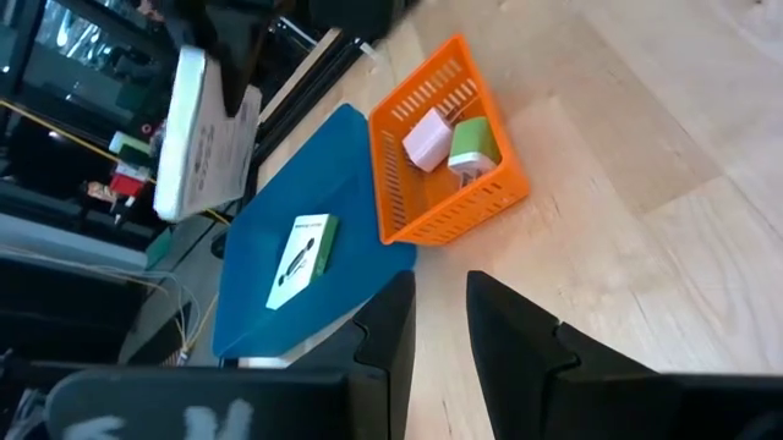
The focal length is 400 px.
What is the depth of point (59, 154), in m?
3.267
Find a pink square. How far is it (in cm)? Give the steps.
Position in the image: (426, 139)
Edges: (410, 160), (448, 122)
Size in the image = √((448 − 410)² + (160 − 122)²) = 54 px
True size ≈ 4.7 cm
Depth = focal length × true size ÷ size in the image = 400 × 4.7 ÷ 54 = 34.8 cm
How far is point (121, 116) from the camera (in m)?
3.277
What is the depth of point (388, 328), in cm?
7.2
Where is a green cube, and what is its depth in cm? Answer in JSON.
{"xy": [476, 147], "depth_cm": 29.4}
